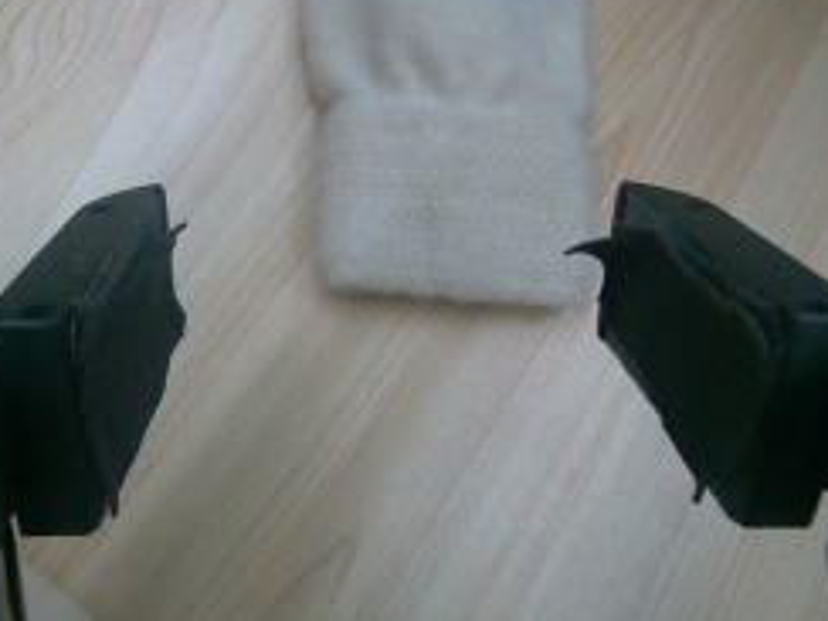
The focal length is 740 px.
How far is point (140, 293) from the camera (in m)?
0.091
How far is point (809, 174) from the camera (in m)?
0.230
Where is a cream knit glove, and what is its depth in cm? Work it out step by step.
Pixel: (446, 22)
Edge pixels: (315, 78), (586, 70)
Apparent span = sqrt((586 - 315)**2 + (78 - 70)**2) = 271 px
Real span ~ 8.0 cm
Distance = focal length * real span / apparent span = 740 * 8.0 / 271 = 21.8 cm
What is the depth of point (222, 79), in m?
0.218
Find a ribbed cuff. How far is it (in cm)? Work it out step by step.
Pixel: (456, 201)
Edge pixels: (320, 194), (588, 207)
Apparent span = sqrt((588 - 320)**2 + (207 - 194)**2) = 268 px
Real span ~ 7.3 cm
Distance = focal length * real span / apparent span = 740 * 7.3 / 268 = 20.2 cm
